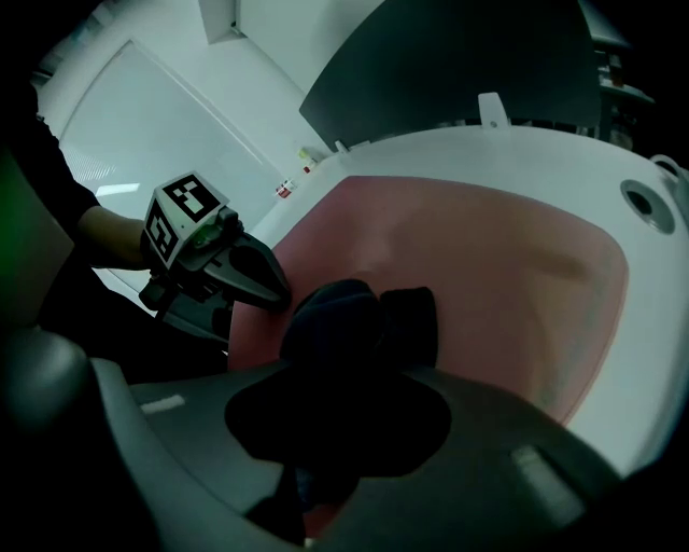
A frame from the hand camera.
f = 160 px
* **distance from camera to the dark bunched cloth:** 107 millimetres
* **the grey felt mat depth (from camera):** no grey felt mat in this image
